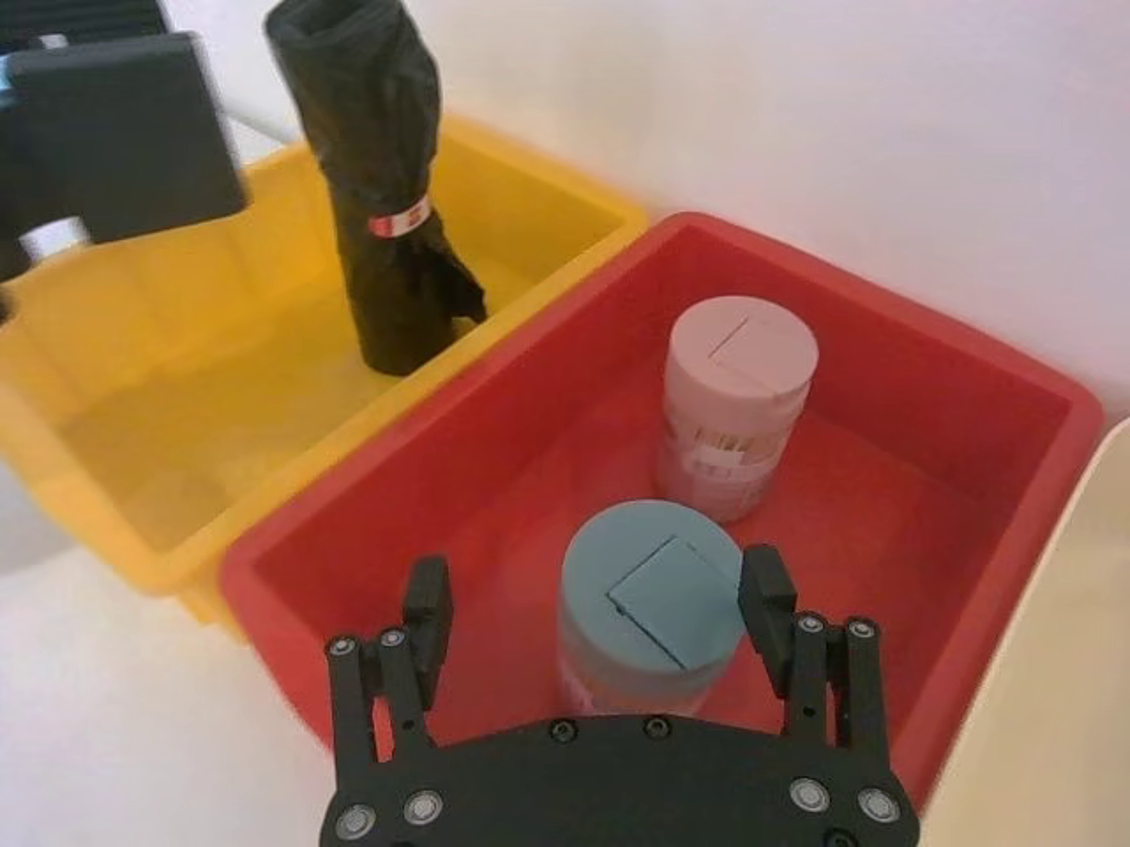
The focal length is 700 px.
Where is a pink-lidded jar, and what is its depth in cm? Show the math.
Location: (735, 404)
Opposite edges: (663, 384), (792, 427)
Size in the image = √((792 - 663)² + (427 - 384)²) = 136 px
Physical size ≈ 4.6 cm
Distance = focal length · physical size / size in the image = 700 · 4.6 / 136 = 23.7 cm
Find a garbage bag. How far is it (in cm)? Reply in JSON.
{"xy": [380, 194], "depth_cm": 25.2}
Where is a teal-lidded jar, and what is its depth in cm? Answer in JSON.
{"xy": [647, 600], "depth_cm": 17.2}
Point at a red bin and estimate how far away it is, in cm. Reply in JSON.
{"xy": [442, 479], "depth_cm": 24.8}
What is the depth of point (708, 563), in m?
0.178
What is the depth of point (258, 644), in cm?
18.2
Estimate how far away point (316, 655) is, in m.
0.179
